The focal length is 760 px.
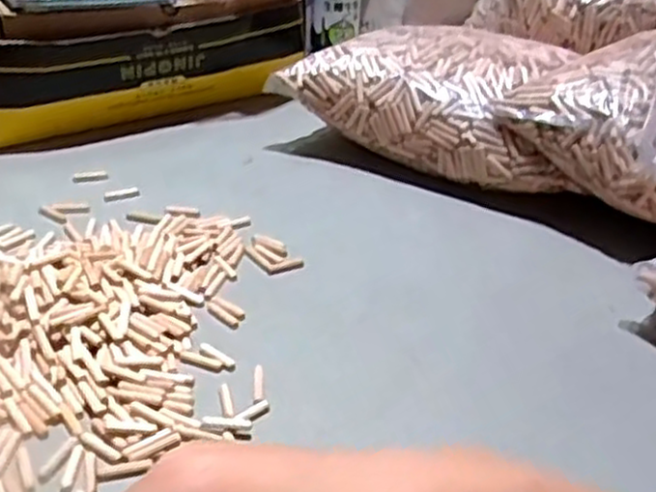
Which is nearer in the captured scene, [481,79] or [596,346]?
[596,346]

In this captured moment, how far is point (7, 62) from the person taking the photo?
2.227 ft

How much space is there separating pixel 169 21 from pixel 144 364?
37.5cm

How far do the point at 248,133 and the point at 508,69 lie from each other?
0.266m

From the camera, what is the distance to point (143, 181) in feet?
2.275

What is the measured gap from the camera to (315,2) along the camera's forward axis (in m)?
0.921

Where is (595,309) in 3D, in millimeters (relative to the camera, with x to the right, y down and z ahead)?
(202, 48, 561)

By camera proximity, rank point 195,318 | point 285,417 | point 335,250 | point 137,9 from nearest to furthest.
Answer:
point 285,417
point 195,318
point 335,250
point 137,9

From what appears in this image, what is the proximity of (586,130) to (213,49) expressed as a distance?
14.95 inches

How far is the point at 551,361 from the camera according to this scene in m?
0.522

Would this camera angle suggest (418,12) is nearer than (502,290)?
No

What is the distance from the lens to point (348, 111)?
27.48 inches

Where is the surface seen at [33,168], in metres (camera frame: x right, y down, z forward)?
(-0.256, -0.068, 0.687)

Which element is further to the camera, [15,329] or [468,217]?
[468,217]

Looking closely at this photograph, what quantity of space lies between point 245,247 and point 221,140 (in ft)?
0.641

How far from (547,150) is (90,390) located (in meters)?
0.400

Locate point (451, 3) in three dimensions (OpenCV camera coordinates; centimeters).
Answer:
(15.9, -31.1, 95.6)

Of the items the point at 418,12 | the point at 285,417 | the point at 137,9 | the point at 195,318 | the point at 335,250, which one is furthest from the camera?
the point at 418,12

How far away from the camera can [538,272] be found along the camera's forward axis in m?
0.589

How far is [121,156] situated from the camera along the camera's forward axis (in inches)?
28.66

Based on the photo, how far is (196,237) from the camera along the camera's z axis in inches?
23.78

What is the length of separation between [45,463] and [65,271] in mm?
147

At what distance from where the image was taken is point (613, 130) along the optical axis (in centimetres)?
59.2
